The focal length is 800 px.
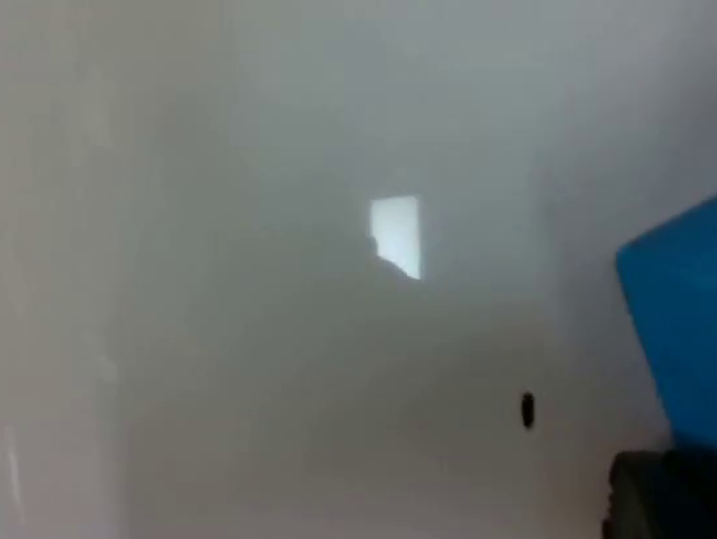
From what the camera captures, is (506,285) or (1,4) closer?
(1,4)

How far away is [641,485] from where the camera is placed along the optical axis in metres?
0.105

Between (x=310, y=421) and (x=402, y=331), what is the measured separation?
0.061 ft

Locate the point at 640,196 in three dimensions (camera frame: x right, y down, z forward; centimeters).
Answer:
(4.3, -1.1, 12.5)

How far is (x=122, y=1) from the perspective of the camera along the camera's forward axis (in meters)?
0.101

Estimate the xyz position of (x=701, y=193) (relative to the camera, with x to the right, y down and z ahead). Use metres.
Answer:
(0.053, -0.012, 0.127)

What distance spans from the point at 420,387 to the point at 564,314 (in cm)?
2.5

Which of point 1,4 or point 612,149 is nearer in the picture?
point 1,4

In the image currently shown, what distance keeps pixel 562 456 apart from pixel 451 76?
0.200 ft

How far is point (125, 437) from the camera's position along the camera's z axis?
11.0 cm

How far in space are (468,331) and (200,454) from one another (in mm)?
43

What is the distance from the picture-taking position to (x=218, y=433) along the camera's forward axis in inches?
4.45

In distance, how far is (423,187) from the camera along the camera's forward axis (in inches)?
4.55

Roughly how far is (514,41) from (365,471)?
0.066m

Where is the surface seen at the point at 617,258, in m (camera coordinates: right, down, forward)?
(0.039, -0.002, 0.123)

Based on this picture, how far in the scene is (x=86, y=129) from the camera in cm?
10.4

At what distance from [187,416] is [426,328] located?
3.7 centimetres

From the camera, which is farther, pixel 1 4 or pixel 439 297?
pixel 439 297

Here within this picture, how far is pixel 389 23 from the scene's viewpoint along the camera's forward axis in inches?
4.33

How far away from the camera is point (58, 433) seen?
0.108 metres

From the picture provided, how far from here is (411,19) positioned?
0.111 meters
